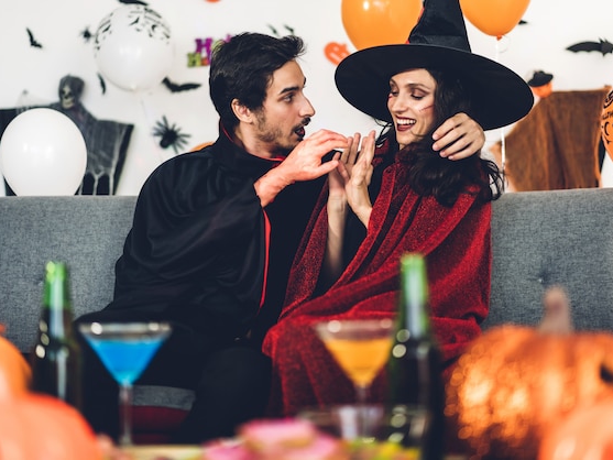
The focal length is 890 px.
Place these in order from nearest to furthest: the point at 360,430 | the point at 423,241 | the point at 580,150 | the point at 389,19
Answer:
the point at 360,430
the point at 423,241
the point at 389,19
the point at 580,150

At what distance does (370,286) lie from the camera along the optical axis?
235 cm

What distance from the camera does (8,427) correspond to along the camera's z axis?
41.7 inches

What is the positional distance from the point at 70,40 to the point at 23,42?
0.26 metres

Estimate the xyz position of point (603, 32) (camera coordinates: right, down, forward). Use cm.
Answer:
(152, -101, 454)

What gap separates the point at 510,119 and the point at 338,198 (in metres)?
0.62

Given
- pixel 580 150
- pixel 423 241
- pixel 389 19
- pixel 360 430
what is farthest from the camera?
pixel 580 150

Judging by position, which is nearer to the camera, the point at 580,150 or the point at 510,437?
the point at 510,437

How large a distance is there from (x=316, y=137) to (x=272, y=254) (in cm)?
38

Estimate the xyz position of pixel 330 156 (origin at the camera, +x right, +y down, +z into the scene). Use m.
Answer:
(0.08, -0.23, 2.79)

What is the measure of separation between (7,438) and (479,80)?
196cm

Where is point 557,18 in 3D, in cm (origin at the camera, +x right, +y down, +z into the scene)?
(128, -108, 455)

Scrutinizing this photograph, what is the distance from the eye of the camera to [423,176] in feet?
8.40

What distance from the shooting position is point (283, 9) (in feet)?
15.4

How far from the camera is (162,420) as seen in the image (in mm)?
2280

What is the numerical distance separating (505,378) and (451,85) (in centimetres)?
156

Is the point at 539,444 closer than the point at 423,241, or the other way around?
the point at 539,444

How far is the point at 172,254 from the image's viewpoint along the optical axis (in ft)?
8.42

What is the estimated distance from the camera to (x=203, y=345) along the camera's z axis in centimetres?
238

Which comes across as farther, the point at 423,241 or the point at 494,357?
the point at 423,241

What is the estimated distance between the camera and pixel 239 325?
8.32ft

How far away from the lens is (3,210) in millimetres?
2897

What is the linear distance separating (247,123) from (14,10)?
2.52 meters
